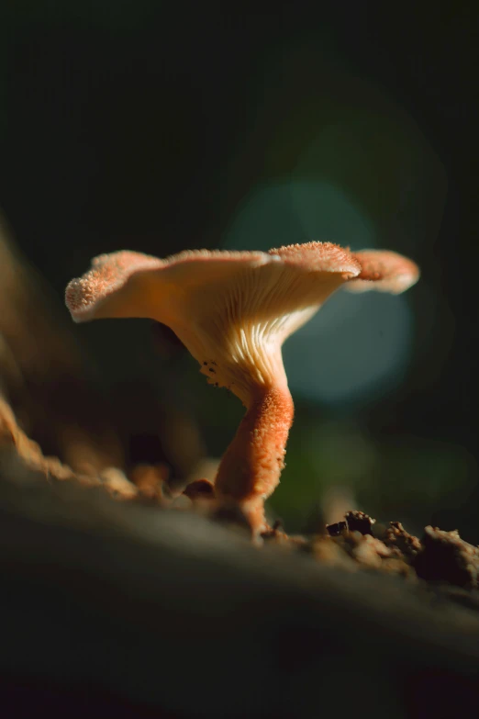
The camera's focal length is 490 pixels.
- Estimate the distance from the camera to the mushroom stem at x=258, y=453. Spell it out.
- Six centimetres.
- Estimate the distance from the camera to the mushroom. Spell it out.
- Six centimetres.
- Estimate the distance from the camera to the spot at x=5, y=545. Spell it out.
- Three centimetres.
- Estimate the distance from the camera to the spot at x=172, y=572. Spell it out.
- Three centimetres.
- Estimate the distance from the camera to the spot at x=0, y=515. Spell it out.
- Three centimetres.
- Estimate the distance from the camera to the spot at x=217, y=587. Spell it out.
- Three centimetres.
- How far is it from the spot at x=217, y=587 over to the mushroom stem at x=258, y=453? Spell it out.
- Three centimetres.
- Compute the norm of the vector from the spot at x=0, y=515 to the mushroom at x=237, y=331. Spell it out.
- Four centimetres.
